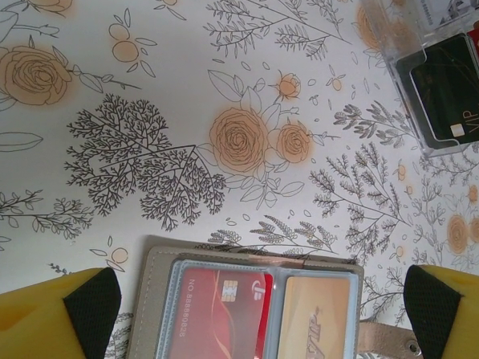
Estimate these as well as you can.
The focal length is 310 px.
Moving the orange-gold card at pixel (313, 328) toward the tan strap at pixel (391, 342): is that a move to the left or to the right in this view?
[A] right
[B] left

[A]

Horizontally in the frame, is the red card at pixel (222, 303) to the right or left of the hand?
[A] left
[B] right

[A]

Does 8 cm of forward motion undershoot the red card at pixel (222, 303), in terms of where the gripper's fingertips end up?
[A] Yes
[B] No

[B]

